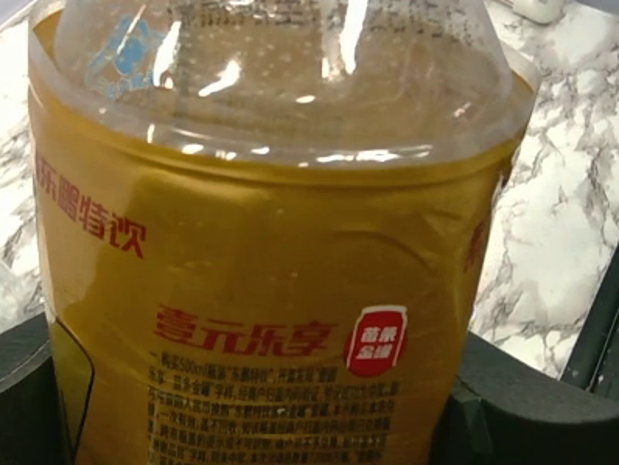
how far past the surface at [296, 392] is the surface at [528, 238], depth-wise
About 498 millimetres.

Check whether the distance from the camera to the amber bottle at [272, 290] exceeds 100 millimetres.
No.

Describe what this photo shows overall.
A close-up view shows a plastic bottle with a gold label printed with Chinese text in red and dark lettering, and its clear upper part catches the light. Dark gripper parts are visible on either side of it near the bottom. Behind it is a white surface with a grey marble pattern.

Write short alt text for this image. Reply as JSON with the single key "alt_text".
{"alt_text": "Close-up of a plastic drink bottle with a Chinese label, between dark gripper parts over a marble-patterned surface"}

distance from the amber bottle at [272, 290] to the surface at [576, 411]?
About 34 millimetres.

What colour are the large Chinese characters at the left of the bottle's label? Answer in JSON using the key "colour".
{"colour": "red"}

